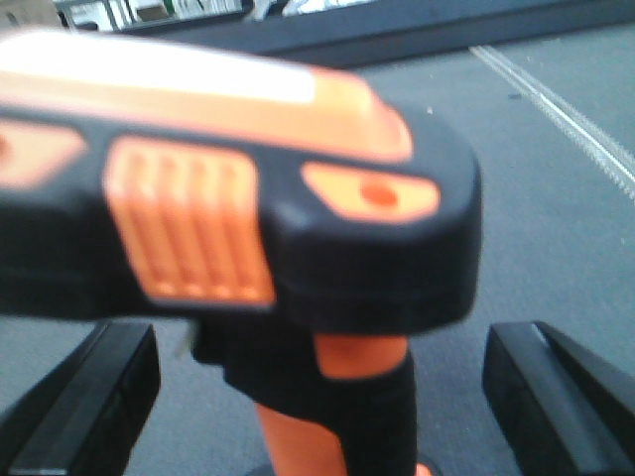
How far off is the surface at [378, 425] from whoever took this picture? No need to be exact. Approx. 94 mm
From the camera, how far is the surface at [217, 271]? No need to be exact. Approx. 63 mm
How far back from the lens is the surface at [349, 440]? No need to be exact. Approx. 96 mm
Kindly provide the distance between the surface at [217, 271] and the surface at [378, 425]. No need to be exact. Approx. 51 mm
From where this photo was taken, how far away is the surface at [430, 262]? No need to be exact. Approx. 68 mm
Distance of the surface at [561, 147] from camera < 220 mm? Nope
